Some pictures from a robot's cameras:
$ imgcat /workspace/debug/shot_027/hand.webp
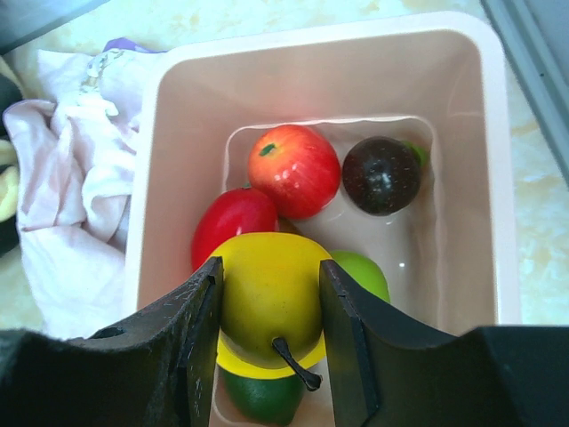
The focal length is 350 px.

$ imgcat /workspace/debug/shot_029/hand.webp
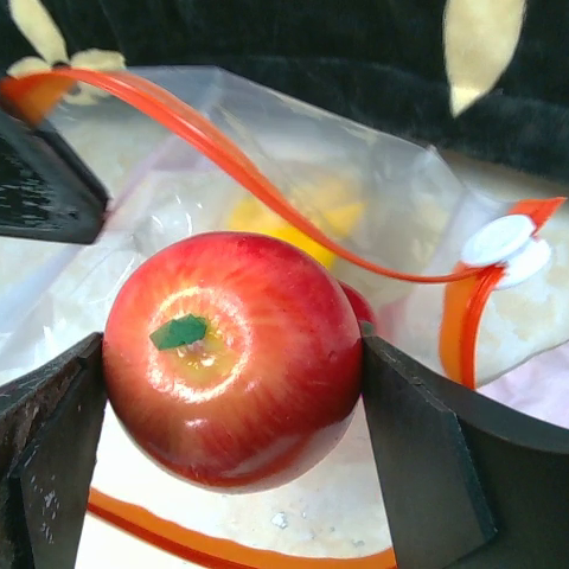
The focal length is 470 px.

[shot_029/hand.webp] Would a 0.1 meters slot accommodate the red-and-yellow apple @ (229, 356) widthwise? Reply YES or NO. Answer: YES
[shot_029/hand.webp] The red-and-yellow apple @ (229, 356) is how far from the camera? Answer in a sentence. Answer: I'd estimate 0.109 meters.
